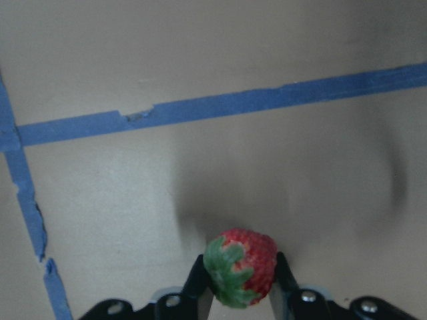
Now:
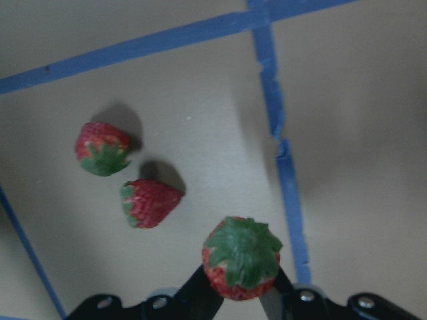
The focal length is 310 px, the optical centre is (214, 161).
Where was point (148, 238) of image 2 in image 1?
out of view
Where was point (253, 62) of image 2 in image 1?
[8, 182]
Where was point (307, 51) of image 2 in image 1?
[61, 176]
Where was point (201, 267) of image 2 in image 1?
on the gripper
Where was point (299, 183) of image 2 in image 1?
[70, 301]
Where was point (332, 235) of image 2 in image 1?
out of view
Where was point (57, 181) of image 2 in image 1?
out of view
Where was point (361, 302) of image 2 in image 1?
on the gripper
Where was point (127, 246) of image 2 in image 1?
out of view
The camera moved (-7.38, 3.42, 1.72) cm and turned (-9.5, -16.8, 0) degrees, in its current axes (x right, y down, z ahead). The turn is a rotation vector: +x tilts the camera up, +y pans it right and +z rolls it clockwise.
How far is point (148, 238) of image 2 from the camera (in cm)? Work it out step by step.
In image 1: out of view, so can't triangulate
Depth ≈ 22.9 cm
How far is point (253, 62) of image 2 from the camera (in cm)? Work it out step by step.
In image 1: (8, 182)
Lens distortion: small
With the camera's turn undone = (8, 182) rotated by (9.5, 16.8, 0) degrees = (120, 131)
Parallax in x = 120 - 253 = -133 px
Pixels from centre = 120 - 214 = -94 px
Depth = (focal length * move right - pixels from centre * move ahead) / parallax = (310 * (-7.38) - (-94) * 1.72) / (-133) = (-2287.8 - (-161.68)) / (-133) = -2126.12 / (-133) = 16.0 cm
